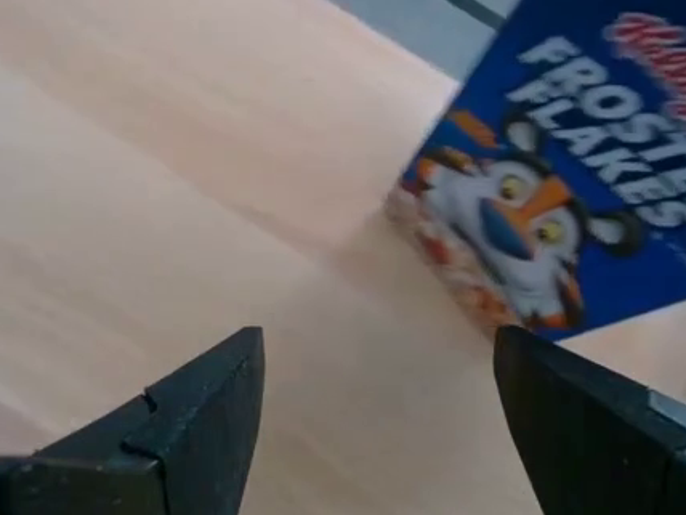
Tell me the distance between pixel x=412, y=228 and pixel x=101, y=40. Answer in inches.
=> Approximately 5.4in
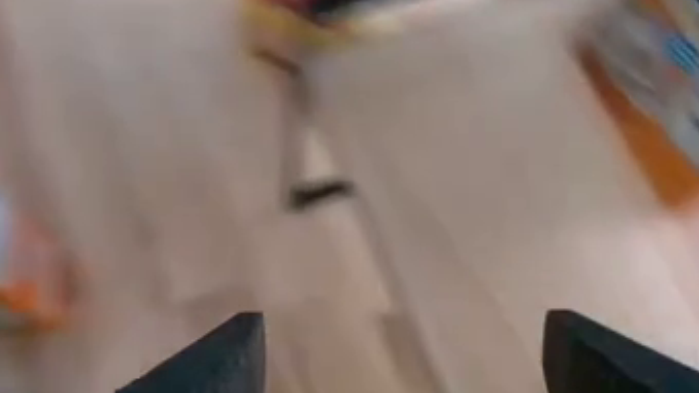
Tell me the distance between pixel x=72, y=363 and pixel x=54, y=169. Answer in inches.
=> Approximately 4.2in
